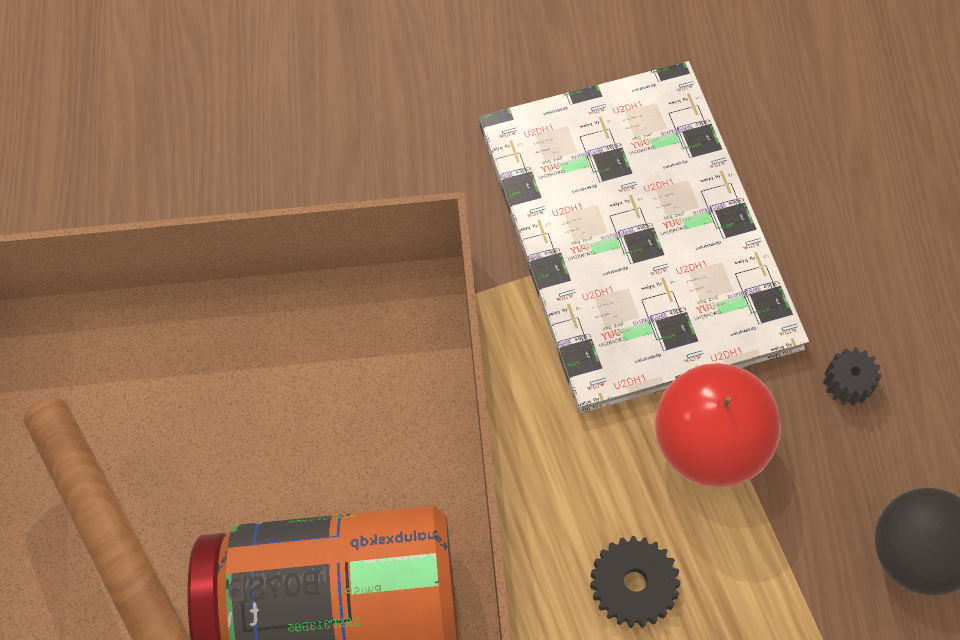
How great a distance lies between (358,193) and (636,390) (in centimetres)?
21.8

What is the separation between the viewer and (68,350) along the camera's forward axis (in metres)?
0.799

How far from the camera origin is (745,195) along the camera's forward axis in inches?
32.32

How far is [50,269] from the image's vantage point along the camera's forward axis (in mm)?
783

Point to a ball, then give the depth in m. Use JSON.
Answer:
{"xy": [921, 541], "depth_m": 0.691}

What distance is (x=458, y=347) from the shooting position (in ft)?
2.606

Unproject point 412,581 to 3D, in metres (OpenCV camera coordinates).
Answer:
(-0.033, 0.127, 0.653)

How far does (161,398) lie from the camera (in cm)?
78.5

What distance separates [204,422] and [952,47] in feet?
1.758

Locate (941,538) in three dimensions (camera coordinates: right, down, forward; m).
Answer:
(0.237, 0.112, 0.688)

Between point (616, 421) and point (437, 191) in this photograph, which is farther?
point (437, 191)

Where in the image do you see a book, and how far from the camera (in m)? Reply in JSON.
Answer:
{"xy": [638, 236], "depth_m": 0.811}

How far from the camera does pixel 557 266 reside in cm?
80.4

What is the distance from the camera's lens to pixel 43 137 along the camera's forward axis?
0.864 m

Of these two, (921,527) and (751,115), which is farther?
(751,115)

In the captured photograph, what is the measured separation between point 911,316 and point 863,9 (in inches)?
8.82

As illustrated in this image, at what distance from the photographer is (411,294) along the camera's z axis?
809mm

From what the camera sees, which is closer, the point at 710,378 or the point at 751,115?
the point at 710,378

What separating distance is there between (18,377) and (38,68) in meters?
0.222
